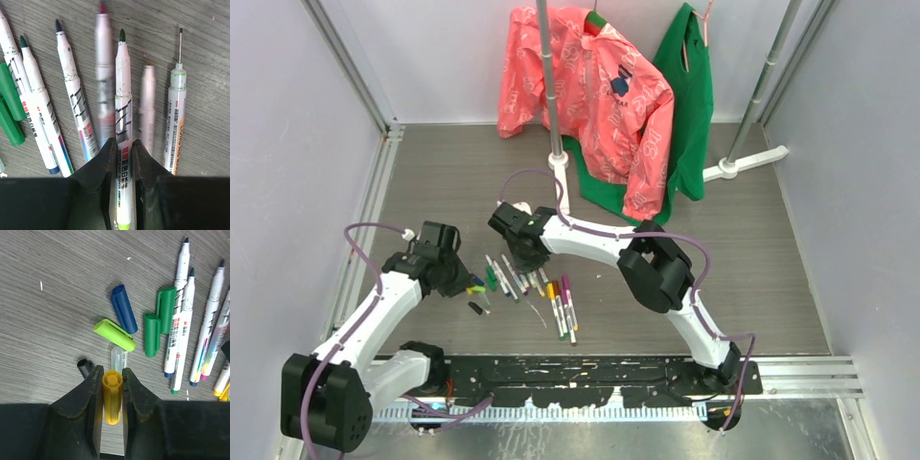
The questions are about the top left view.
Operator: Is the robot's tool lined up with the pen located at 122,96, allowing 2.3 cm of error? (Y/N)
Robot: N
